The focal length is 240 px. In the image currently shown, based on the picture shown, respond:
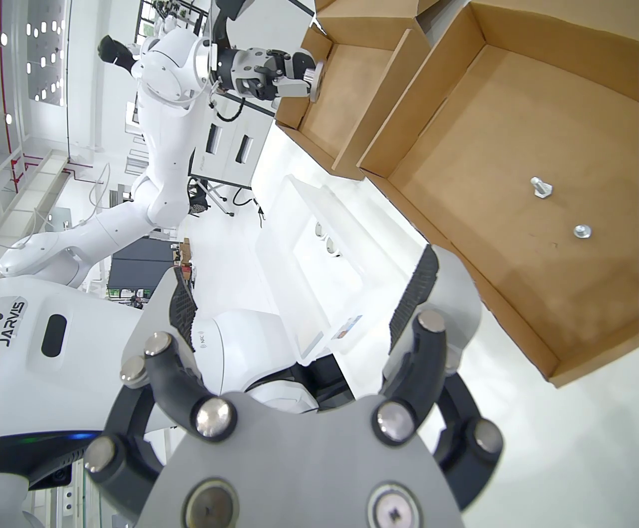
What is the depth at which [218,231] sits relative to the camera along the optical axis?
10.763ft

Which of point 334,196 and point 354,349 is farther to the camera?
point 334,196

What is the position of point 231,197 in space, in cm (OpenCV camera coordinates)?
(-91.9, -70.2, 285.4)

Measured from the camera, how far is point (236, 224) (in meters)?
2.81

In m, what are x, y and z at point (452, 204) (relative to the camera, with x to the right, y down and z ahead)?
(0.185, -0.066, 0.296)

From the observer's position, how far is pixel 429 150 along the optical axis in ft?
1.06

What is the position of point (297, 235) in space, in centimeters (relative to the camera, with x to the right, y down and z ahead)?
(-2.7, -4.9, 57.0)

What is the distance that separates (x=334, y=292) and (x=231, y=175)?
33.35 inches

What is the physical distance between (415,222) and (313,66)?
0.28m

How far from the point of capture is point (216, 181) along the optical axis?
1.09 metres

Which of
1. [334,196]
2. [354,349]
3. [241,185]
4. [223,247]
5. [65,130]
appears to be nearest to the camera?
[354,349]

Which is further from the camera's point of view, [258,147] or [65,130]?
[65,130]

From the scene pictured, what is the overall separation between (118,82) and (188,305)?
22.750ft

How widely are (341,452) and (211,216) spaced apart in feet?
12.63

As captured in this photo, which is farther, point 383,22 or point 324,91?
point 324,91

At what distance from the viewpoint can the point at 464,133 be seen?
289 millimetres

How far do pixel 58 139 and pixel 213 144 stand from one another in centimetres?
681.0

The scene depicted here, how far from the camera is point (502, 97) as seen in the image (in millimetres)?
253

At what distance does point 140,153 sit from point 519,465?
716.0cm

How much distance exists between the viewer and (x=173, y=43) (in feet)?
1.18

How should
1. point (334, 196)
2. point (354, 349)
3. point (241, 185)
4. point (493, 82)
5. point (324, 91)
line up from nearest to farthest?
point (493, 82)
point (354, 349)
point (334, 196)
point (324, 91)
point (241, 185)

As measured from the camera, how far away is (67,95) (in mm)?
4459

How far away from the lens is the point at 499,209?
25.3 centimetres
